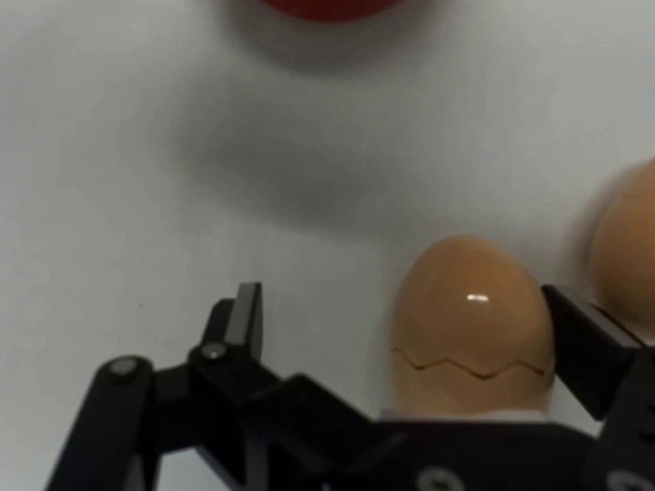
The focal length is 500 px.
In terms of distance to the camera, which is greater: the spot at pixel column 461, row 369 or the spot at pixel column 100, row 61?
The spot at pixel column 100, row 61.
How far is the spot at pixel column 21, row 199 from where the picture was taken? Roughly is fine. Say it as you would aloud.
Sixteen centimetres.
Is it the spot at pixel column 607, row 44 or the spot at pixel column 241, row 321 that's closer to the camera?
The spot at pixel column 241, row 321.
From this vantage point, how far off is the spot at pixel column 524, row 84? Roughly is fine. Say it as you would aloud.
Seventeen centimetres.
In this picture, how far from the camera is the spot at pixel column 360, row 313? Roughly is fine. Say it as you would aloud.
Seventeen centimetres.
